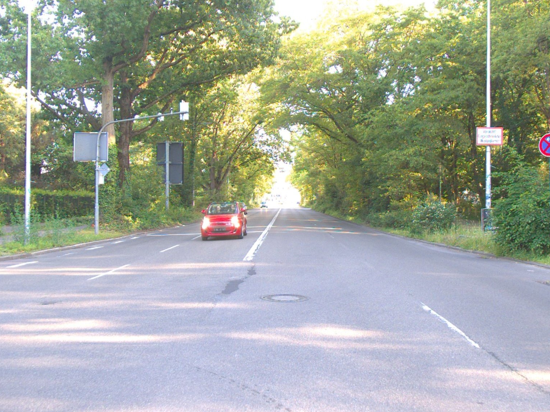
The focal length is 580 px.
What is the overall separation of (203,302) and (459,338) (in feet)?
12.7

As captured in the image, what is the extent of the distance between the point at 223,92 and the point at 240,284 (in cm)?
4190

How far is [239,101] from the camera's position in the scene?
6675 centimetres

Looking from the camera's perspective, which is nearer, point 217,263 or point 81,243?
point 217,263

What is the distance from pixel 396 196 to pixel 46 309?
29.8 m

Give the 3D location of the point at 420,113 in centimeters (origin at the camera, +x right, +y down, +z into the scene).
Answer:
(823, -498, 3264)

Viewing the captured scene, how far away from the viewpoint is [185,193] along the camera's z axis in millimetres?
49741

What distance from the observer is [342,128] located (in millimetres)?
44907

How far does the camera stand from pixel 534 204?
15.7 meters

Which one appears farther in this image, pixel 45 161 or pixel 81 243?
pixel 45 161

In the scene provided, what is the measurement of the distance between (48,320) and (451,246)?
15.8m

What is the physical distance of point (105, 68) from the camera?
29.4m

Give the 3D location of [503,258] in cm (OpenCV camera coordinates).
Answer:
(666, 146, 1678)

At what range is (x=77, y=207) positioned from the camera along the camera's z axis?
45.6m

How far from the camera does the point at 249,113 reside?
6670cm

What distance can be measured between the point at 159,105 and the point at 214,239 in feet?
61.9

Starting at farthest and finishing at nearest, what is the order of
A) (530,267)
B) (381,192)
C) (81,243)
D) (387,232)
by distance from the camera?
(381,192) → (387,232) → (81,243) → (530,267)

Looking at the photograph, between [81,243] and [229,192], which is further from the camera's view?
[229,192]

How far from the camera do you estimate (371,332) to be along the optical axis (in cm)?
674

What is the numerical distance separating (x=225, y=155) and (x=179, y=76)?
33.1 metres

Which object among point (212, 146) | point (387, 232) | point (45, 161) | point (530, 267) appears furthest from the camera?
point (212, 146)

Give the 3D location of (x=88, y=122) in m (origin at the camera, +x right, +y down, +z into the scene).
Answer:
(-10.55, -4.50, 33.44)

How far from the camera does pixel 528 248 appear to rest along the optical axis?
16.7 metres
